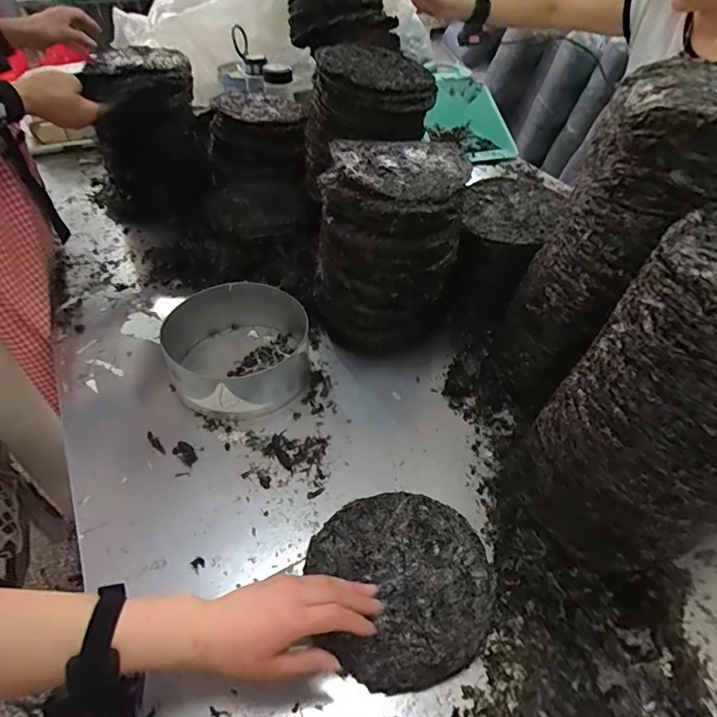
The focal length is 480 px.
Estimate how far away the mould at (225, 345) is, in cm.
70.8
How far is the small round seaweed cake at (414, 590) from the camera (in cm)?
51.4
